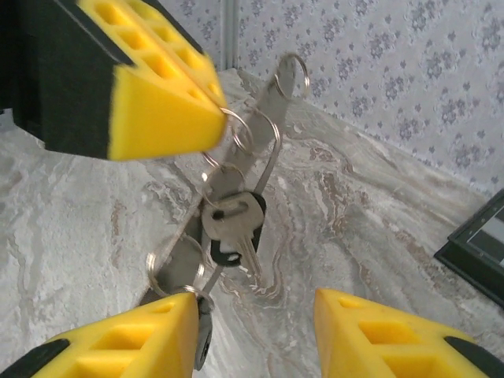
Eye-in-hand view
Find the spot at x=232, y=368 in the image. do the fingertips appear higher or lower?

The fingertips are higher in the image.

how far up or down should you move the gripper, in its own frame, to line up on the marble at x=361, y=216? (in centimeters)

Move 16.9 cm down.

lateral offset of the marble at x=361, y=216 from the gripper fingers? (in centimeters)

16.8 cm right or so.

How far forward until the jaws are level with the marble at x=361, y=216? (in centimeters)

Estimated 34.4 cm.

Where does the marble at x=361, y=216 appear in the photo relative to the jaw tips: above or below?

The marble at x=361, y=216 appears above the jaw tips in the photo.

